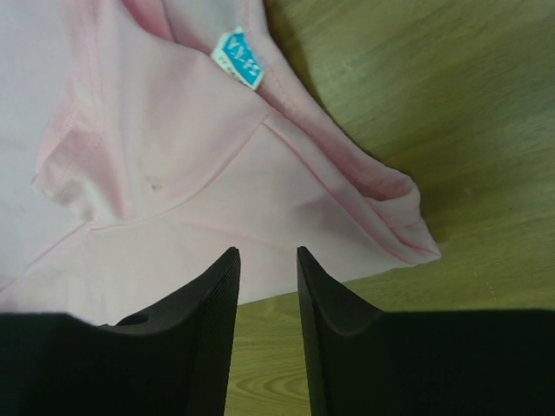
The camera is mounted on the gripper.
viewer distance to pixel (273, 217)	18.2 cm
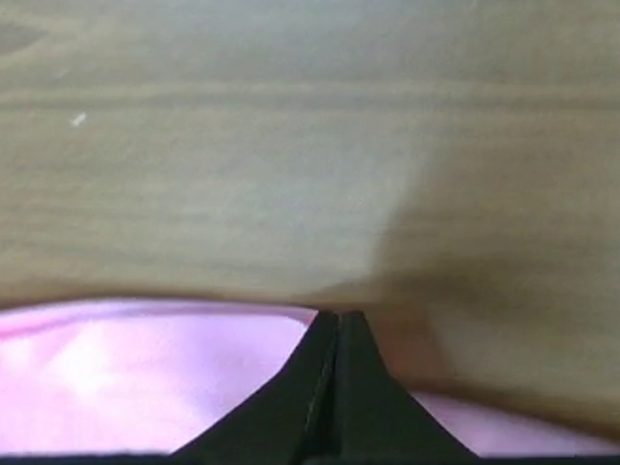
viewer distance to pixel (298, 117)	15.6 cm
